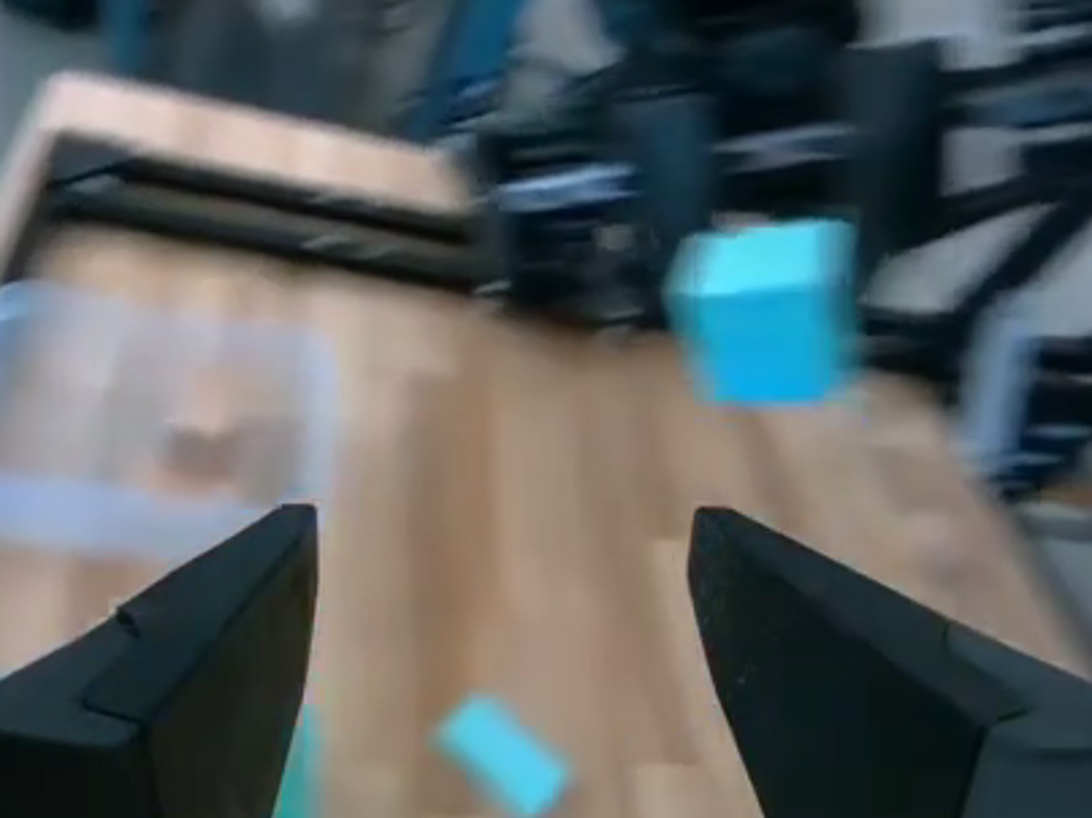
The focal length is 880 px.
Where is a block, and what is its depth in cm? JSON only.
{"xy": [516, 767], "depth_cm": 42.5}
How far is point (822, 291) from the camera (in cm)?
21.4
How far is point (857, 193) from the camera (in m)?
0.266
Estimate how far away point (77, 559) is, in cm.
44.6
